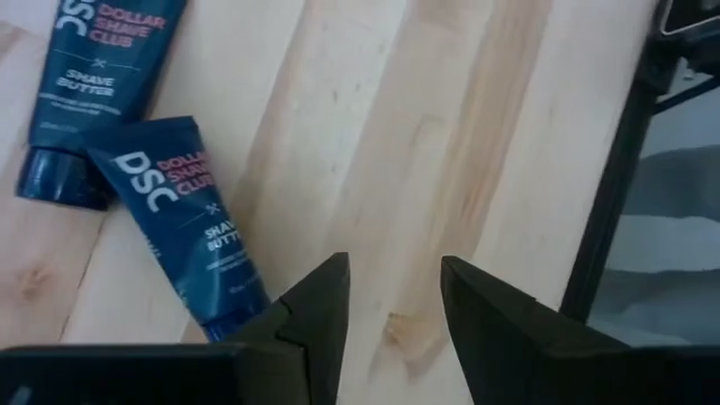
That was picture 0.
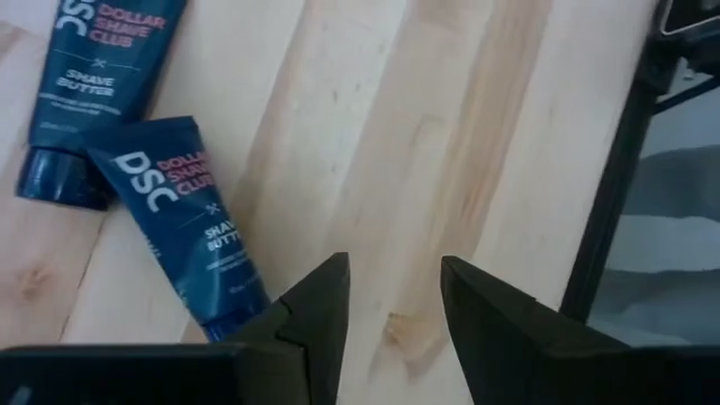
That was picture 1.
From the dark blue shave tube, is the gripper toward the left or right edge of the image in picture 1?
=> right
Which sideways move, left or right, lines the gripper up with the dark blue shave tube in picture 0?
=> left
